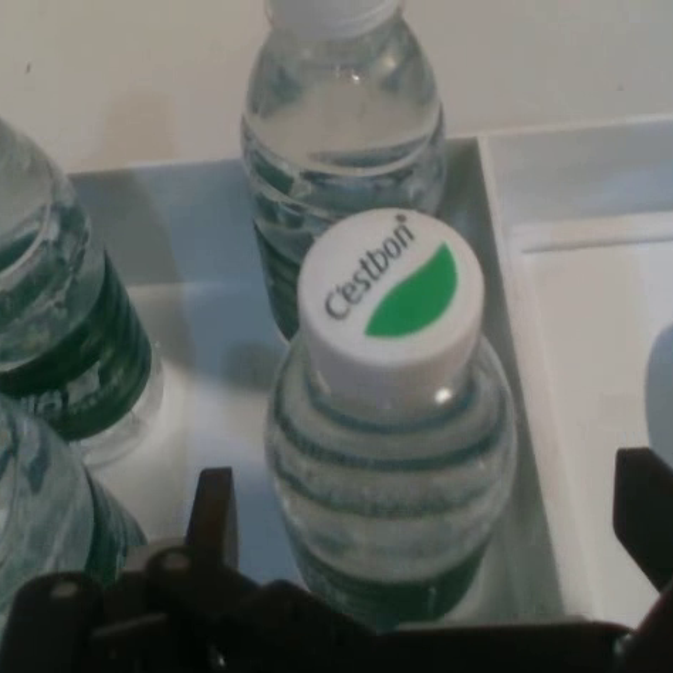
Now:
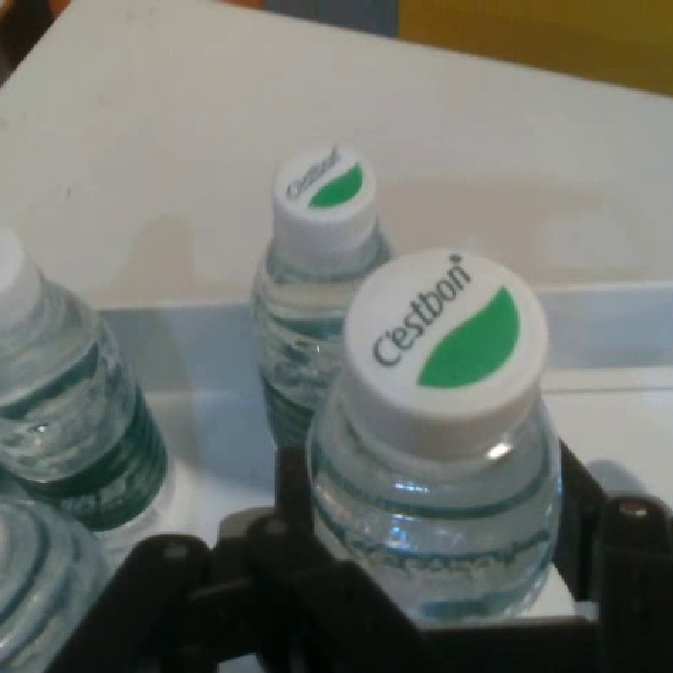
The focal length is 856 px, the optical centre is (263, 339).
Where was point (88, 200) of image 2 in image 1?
[54, 70]
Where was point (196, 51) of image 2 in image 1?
out of view
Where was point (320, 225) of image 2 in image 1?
out of view
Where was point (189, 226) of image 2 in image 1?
[172, 95]
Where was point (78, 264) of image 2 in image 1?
[44, 142]
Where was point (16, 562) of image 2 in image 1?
out of view
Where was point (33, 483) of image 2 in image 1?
out of view
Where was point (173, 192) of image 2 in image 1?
[153, 57]
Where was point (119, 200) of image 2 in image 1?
[90, 69]
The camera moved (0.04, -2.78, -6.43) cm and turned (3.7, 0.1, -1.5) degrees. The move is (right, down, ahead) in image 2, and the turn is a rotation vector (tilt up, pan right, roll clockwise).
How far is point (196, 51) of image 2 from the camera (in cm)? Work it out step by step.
Same point in image 1: out of view, so can't triangulate
Depth ≈ 57.0 cm
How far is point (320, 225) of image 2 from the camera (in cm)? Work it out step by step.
Same point in image 1: out of view, so can't triangulate
Depth ≈ 26.5 cm
